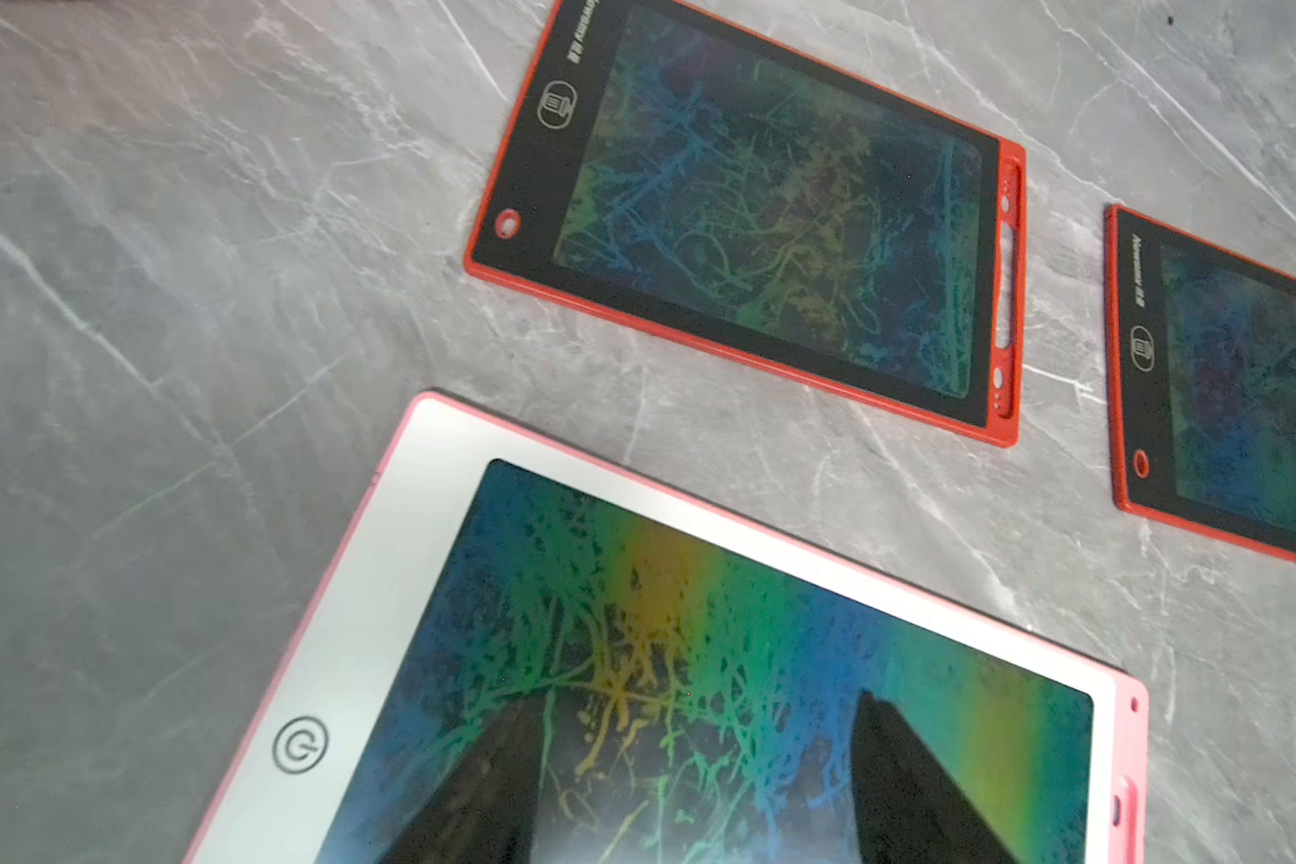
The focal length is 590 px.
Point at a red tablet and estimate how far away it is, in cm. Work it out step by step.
Position in the image: (727, 198)
Endpoints: (514, 113), (1022, 282)
Size in the image = √((1022 - 514)² + (282 - 113)²) = 535 px
Real size ≈ 22.5 cm
Depth = focal length × real size / size in the image = 590 × 22.5 / 535 = 24.8 cm
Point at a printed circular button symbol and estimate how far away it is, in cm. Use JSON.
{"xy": [298, 748], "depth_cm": 15.7}
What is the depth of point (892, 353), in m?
0.24
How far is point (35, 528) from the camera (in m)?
0.16
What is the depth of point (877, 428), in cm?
22.9
